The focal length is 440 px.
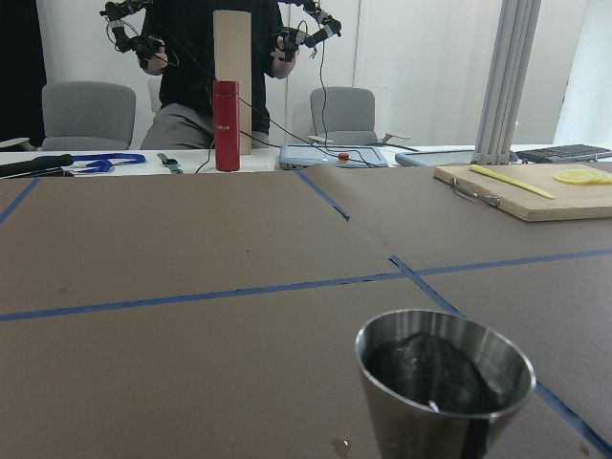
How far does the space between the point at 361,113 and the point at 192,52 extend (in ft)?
4.207

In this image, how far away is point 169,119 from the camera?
1.532 m

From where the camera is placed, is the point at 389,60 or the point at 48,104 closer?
the point at 48,104

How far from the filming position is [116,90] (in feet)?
6.467

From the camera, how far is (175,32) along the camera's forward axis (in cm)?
152.4

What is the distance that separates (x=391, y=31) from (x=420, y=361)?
9.380 ft

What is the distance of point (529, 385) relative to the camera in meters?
0.115

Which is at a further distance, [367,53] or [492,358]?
[367,53]

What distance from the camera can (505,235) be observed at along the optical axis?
0.537 metres

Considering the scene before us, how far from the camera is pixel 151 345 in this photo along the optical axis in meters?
0.311

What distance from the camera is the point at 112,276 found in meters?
0.400

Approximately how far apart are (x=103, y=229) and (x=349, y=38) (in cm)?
244.5

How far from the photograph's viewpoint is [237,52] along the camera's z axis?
124.2cm

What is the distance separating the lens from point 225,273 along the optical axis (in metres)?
0.414

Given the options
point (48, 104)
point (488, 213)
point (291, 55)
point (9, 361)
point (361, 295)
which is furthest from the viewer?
point (48, 104)

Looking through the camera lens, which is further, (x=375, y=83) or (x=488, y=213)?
(x=375, y=83)

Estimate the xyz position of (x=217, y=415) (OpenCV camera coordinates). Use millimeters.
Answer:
(-51, 105, 254)

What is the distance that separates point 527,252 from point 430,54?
2.647 metres

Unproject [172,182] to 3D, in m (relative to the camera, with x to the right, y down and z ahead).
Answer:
(-0.206, -0.077, 0.685)

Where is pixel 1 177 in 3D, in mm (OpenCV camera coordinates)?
(-597, -107, 866)

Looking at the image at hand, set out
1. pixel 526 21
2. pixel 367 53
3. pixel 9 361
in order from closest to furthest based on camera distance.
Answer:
1. pixel 9 361
2. pixel 526 21
3. pixel 367 53

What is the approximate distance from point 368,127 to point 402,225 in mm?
2204

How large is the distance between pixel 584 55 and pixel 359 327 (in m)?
2.667
